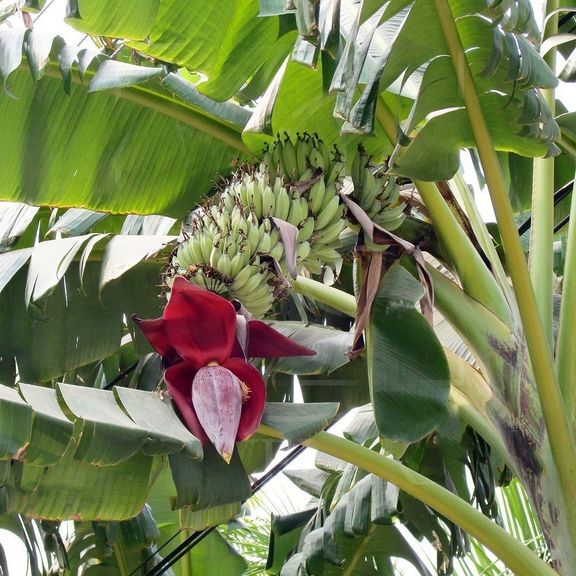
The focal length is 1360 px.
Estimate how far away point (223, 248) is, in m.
2.859
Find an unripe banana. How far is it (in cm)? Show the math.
Location: (290, 159)
Endpoints: (286, 136), (293, 179)
Apparent size = √((293 - 286)² + (179 - 136)²) = 44 px
True size ≈ 10.2 cm
Distance from the camera = focal length × true size / apparent size = 1360 × 10.2 / 44 = 315.3 cm
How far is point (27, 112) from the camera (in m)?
3.485
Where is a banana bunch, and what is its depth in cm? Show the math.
Location: (252, 230)
Endpoints: (198, 284), (338, 156)
Apparent size = √((338 - 198)² + (284 - 156)²) = 190 px
True size ≈ 41.7 cm
Distance from the camera = focal length × true size / apparent size = 1360 × 41.7 / 190 = 298.5 cm
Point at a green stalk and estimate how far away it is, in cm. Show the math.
Location: (452, 236)
Endpoints: (378, 100), (502, 318)
Apparent size = √((502 - 378)² + (318 - 100)²) = 251 px
True size ≈ 60.8 cm
Distance from the camera = focal length × true size / apparent size = 1360 × 60.8 / 251 = 329.4 cm
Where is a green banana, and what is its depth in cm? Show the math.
Location: (329, 213)
Endpoints: (316, 229), (339, 198)
Apparent size = √((339 - 316)² + (229 - 198)²) = 39 px
True size ≈ 8.7 cm
Distance from the camera = focal length × true size / apparent size = 1360 × 8.7 / 39 = 303.4 cm
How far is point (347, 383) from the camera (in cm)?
395.1
